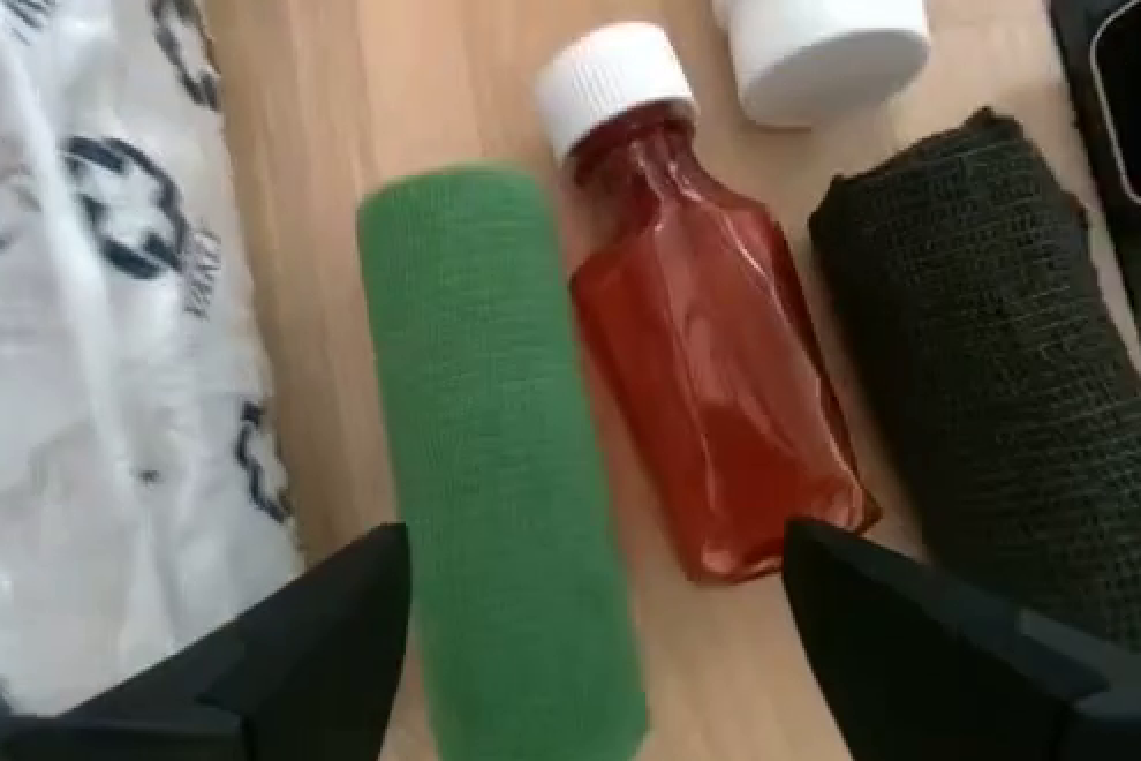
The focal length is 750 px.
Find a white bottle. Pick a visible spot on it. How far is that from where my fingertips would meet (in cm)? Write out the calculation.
Where the fingertips would meet: pixel (591, 545), depth ≈ 11.0 cm
White bottle: pixel (830, 47), depth ≈ 14.4 cm
Ahead = object depth − fingertip depth = 14.4 − 11.0 = 3.4 cm
Right of the fingertips ≈ 5.0 cm
Down from the fingertips ≈ -9.0 cm
Distance = √(ahead² + right² + down²) = √(3.4² + 5.0² + (-9.0)²) = 10.8 cm
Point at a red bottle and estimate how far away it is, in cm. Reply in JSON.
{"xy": [688, 294], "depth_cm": 13.7}
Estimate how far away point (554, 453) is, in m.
0.12
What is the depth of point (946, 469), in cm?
13.9
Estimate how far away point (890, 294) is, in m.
0.14
